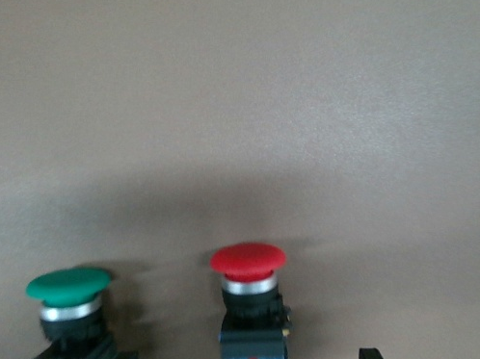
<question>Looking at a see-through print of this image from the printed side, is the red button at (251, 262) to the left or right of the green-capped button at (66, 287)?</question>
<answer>Right</answer>
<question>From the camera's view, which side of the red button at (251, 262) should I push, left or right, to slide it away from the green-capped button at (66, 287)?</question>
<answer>Left</answer>
